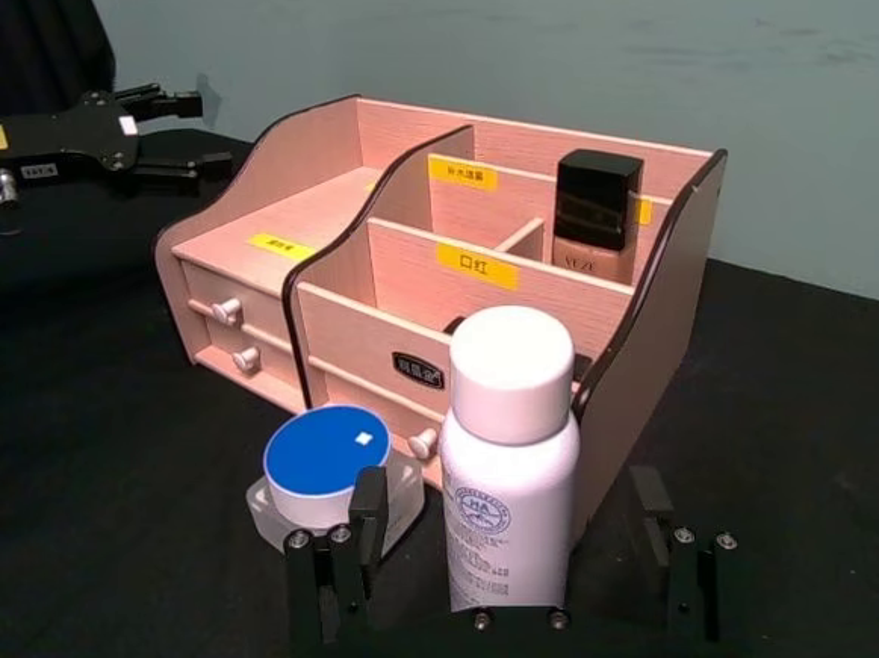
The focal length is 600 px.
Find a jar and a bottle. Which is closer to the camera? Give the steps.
Jar: at (326, 468), depth ≈ 24.5 cm
Bottle: at (507, 493), depth ≈ 17.0 cm
Compare the depths: 17.0 < 24.5
Answer: bottle
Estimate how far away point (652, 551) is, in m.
0.137
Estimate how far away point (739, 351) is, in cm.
39.6
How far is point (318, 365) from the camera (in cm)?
32.4
